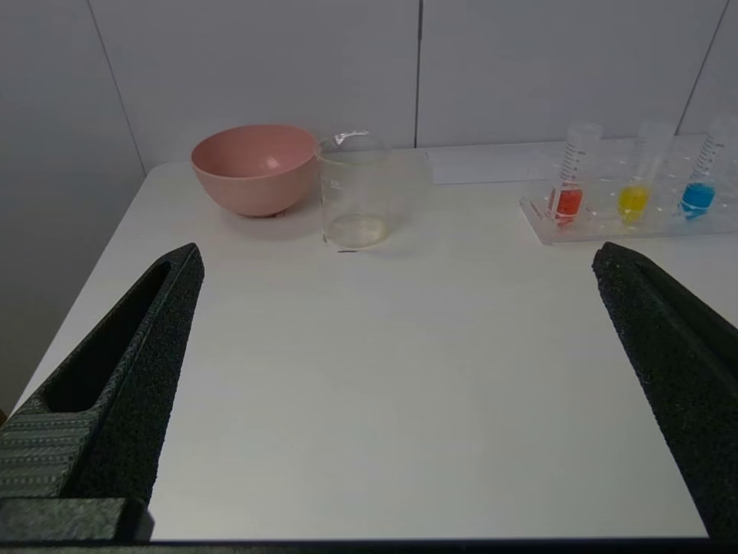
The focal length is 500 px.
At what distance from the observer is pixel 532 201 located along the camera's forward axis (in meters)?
0.581

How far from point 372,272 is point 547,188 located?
0.263 meters

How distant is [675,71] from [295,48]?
1.692 feet

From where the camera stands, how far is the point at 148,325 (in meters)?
0.090

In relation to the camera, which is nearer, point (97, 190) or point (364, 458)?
point (364, 458)

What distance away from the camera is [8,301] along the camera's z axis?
0.835 meters

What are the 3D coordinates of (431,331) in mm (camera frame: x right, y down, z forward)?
(56, 48, 445)

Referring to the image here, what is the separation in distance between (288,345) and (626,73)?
593 mm

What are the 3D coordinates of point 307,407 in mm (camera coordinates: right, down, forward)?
(-49, 102, 389)

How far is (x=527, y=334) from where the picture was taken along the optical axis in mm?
439

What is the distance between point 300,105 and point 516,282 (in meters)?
0.392

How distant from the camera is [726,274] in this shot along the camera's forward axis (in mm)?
487

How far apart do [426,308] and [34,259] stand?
67.9 centimetres

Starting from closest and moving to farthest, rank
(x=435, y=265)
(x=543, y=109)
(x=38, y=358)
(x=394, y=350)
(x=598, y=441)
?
(x=598, y=441), (x=394, y=350), (x=435, y=265), (x=543, y=109), (x=38, y=358)

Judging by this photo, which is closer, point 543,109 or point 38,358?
point 543,109

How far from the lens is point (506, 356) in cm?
42.1

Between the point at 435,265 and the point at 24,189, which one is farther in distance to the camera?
the point at 24,189

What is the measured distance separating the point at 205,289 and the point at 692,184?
52.4cm

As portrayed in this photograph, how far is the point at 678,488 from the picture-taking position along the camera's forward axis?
333mm

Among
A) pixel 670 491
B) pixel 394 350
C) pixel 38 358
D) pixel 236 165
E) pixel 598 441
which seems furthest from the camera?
pixel 38 358

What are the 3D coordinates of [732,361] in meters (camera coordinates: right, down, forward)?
(0.061, 0.014, 0.084)

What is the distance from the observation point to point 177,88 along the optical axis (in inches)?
25.55

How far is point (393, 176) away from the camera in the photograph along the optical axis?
0.641 m
